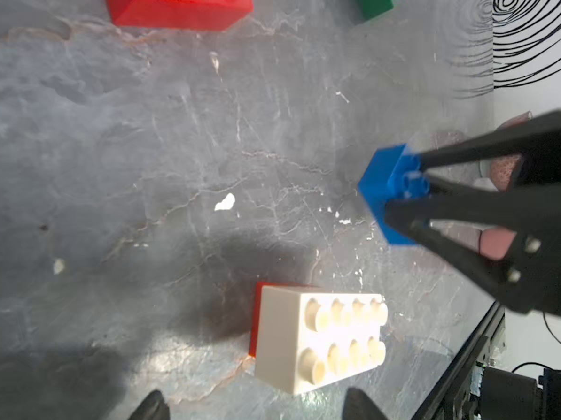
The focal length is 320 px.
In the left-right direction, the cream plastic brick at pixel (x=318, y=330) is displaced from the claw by 0.9 inches right.
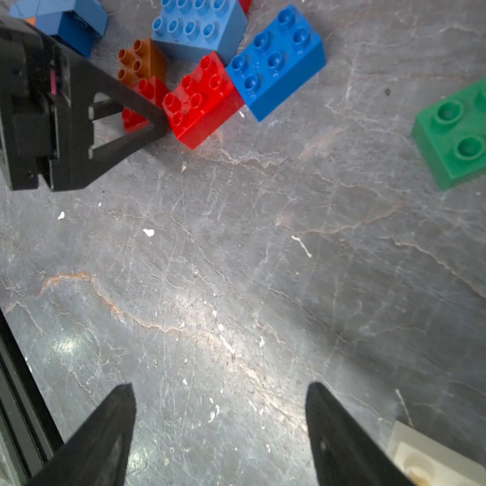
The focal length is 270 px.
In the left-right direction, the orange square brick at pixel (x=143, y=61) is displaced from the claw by 2.3 inches left.
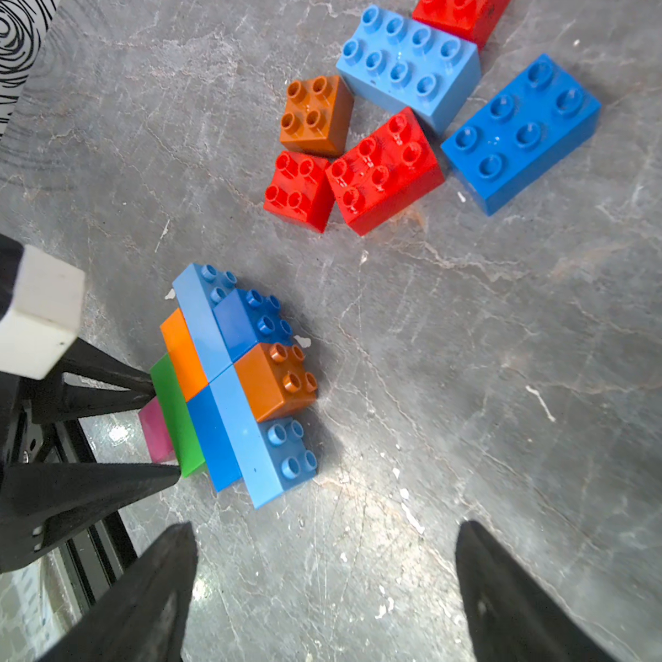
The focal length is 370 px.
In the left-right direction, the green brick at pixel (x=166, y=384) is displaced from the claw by 3.6 inches left.
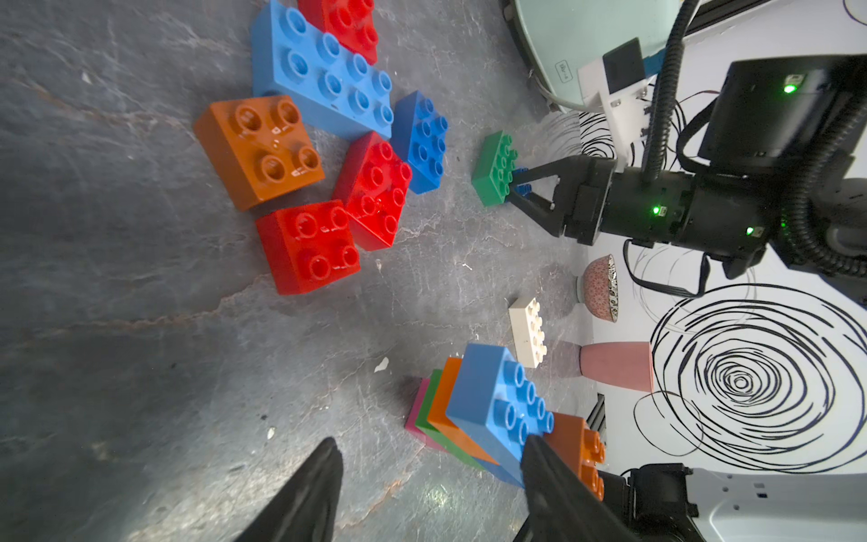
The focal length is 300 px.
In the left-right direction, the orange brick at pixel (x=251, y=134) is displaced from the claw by 2.4 inches left.
